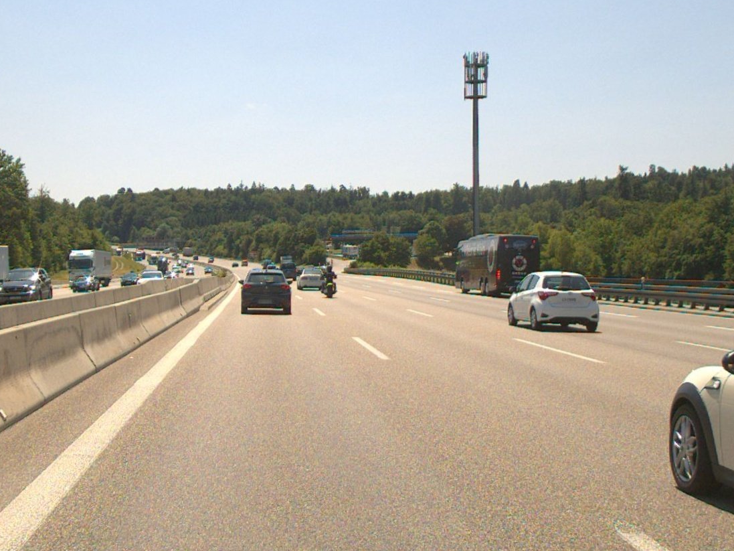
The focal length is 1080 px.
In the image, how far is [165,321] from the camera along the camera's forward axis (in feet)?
84.5

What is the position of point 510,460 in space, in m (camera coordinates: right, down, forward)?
(1.14, 1.41, 8.72)

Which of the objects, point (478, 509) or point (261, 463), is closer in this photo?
point (478, 509)

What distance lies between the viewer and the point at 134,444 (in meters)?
9.08

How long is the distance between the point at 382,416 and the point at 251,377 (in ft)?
12.7

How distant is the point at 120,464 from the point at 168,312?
1931 cm

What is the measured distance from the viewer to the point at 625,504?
7.27m

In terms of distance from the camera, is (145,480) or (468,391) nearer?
(145,480)

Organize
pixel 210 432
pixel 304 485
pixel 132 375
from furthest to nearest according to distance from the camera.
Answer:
pixel 132 375 → pixel 210 432 → pixel 304 485

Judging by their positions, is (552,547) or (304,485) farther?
(304,485)

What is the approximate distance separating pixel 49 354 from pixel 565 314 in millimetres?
16829

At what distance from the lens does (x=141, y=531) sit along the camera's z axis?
6.18 metres

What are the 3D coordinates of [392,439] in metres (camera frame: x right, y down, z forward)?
(0.22, 1.40, 9.75)

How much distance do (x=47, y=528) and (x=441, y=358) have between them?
12934mm

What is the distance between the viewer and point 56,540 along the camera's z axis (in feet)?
19.4

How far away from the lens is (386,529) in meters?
6.43

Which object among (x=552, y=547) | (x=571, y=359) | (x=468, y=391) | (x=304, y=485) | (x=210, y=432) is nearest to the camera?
(x=552, y=547)

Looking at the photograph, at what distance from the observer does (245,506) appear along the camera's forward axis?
6.90 metres

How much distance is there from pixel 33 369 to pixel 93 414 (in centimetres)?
118

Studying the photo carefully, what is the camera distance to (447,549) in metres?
5.97

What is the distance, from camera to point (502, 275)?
203 ft

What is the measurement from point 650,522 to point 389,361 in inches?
437

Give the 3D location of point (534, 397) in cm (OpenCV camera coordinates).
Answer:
(199, 139, 1319)
